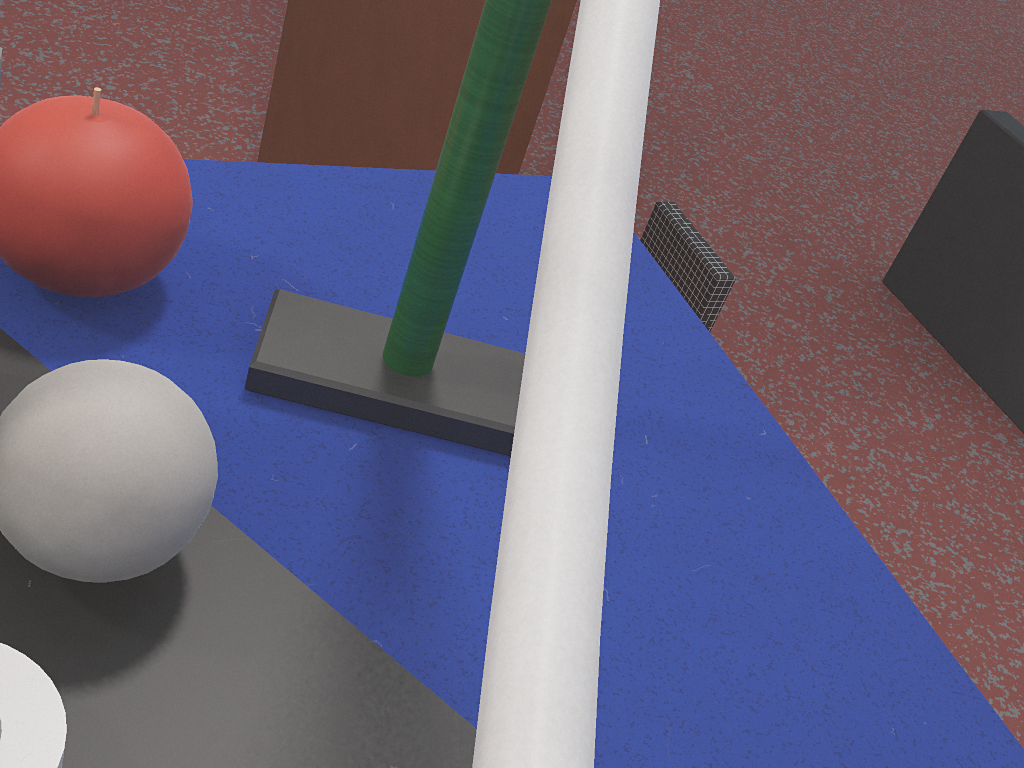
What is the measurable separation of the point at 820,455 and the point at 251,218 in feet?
5.498

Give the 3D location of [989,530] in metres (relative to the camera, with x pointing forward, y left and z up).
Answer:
(2.085, -0.785, -0.241)

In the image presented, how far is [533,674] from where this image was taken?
0.131 m

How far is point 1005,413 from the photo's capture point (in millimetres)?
2383

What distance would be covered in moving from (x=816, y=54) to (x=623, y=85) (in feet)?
11.989

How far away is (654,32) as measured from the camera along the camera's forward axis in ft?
0.642

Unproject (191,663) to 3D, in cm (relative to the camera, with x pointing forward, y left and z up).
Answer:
(37.8, 9.6, -8.3)

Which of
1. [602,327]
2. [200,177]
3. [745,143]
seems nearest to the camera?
[602,327]

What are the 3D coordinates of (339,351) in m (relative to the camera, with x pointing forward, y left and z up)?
(0.489, 0.067, 0.013)

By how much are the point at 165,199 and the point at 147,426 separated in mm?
136

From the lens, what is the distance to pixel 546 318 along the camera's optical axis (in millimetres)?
163

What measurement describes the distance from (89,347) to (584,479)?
36.5 centimetres

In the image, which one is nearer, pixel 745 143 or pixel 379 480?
pixel 379 480

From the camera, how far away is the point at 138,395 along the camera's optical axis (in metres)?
0.363

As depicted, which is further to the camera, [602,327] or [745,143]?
[745,143]

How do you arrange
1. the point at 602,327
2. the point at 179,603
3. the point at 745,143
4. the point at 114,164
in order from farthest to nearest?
the point at 745,143 → the point at 114,164 → the point at 179,603 → the point at 602,327

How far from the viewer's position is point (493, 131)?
0.426 metres

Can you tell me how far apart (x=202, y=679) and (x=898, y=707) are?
24.3 cm

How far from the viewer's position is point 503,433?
19.08 inches

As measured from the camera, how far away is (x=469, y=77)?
0.418 meters

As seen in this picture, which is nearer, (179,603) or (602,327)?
(602,327)

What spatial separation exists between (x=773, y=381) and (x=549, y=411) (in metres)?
2.137

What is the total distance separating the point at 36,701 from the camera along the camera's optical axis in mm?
332
